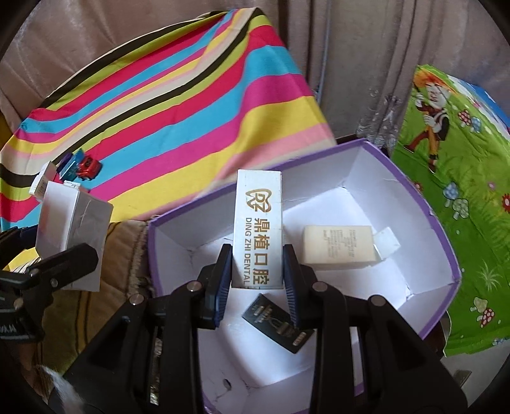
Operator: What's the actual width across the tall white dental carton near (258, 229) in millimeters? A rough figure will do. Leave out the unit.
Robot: 29
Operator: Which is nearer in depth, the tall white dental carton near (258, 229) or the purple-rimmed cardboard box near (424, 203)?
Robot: tall white dental carton
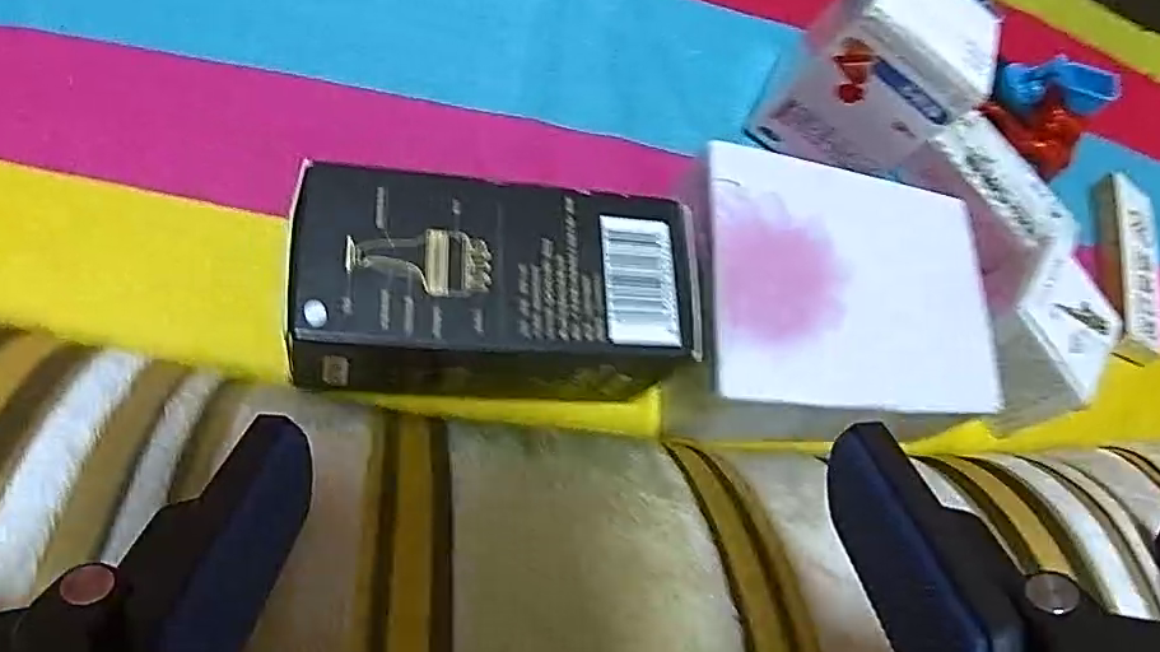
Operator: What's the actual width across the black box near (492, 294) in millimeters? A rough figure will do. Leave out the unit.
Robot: 44
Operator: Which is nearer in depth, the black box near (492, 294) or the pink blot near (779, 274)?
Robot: black box
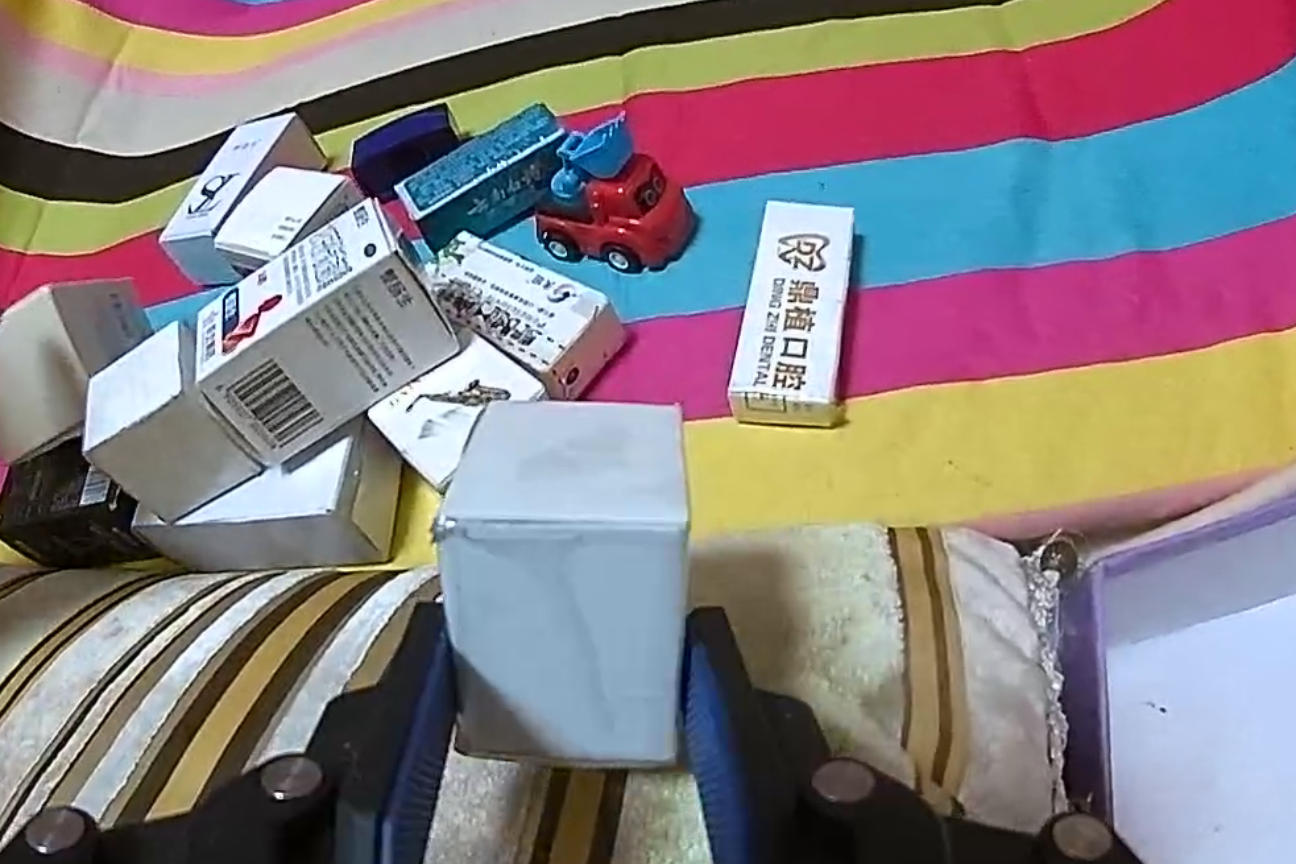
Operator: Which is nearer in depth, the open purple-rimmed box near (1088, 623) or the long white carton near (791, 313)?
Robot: open purple-rimmed box
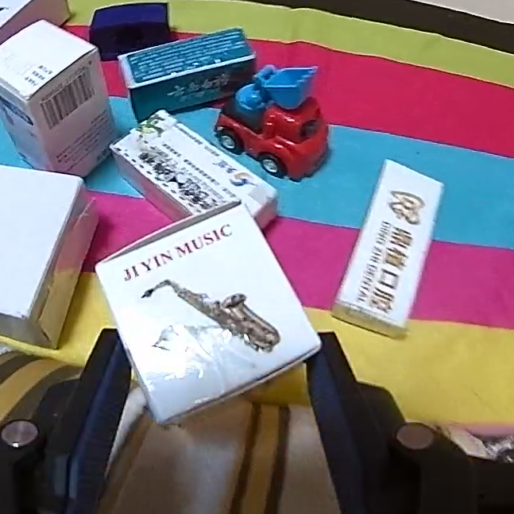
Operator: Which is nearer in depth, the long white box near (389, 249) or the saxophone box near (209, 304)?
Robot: saxophone box
